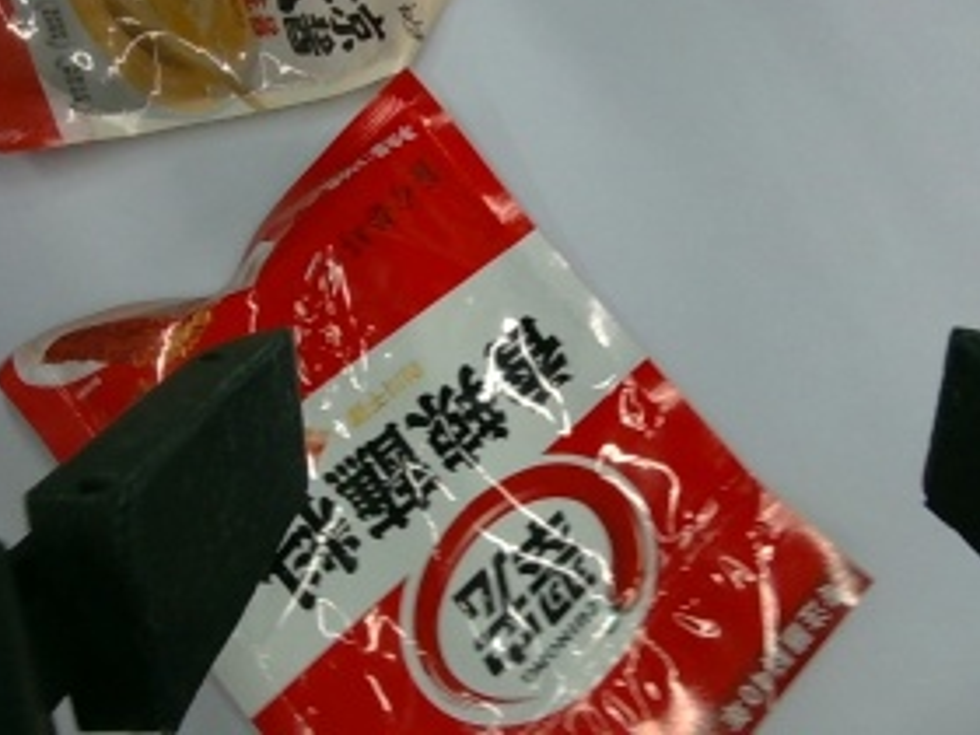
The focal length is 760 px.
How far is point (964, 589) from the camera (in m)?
0.27
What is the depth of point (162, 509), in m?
0.06
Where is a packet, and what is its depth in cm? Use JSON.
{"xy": [551, 575], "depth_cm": 22.7}
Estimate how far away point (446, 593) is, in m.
0.22
